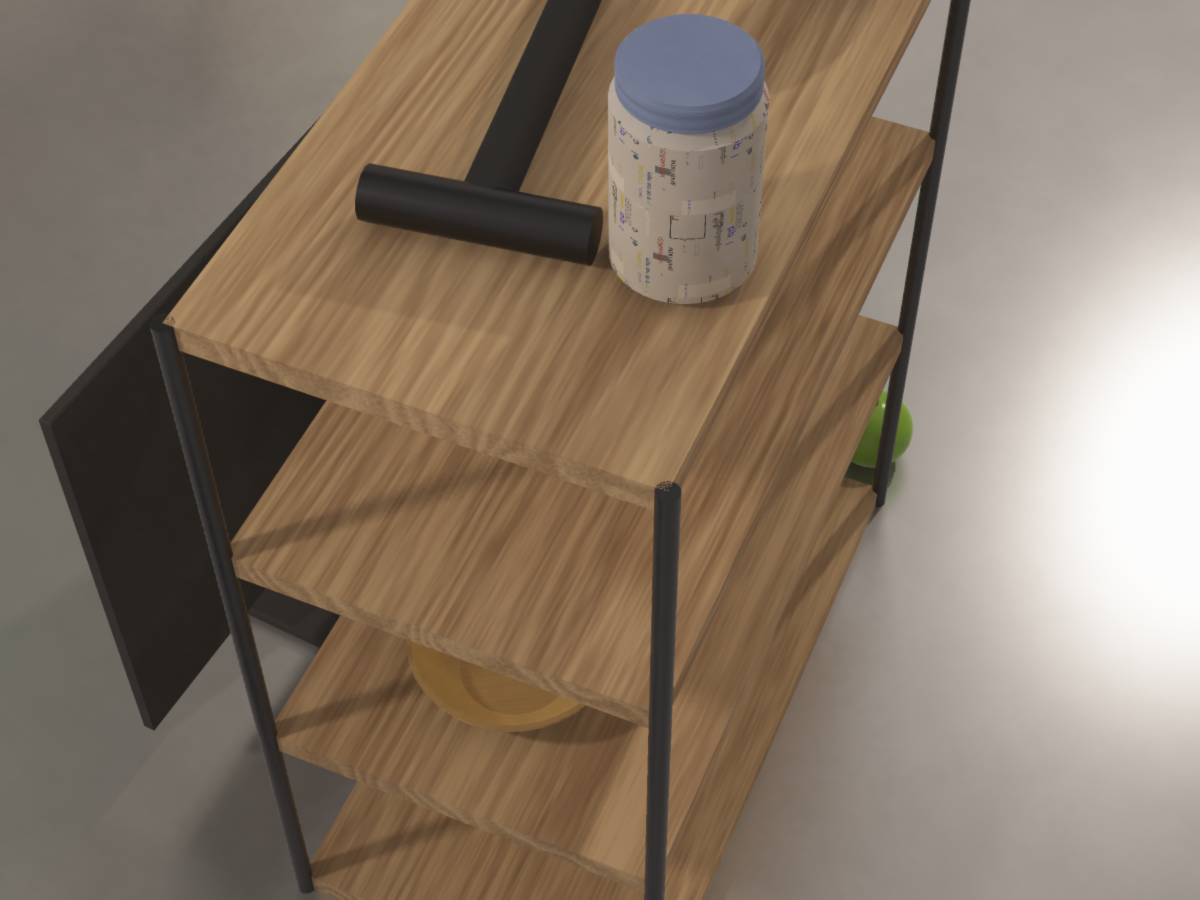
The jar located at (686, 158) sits 82.5 centimetres from the camera.
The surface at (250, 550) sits 103.4 centimetres from the camera.
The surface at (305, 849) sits 127.5 centimetres from the camera.
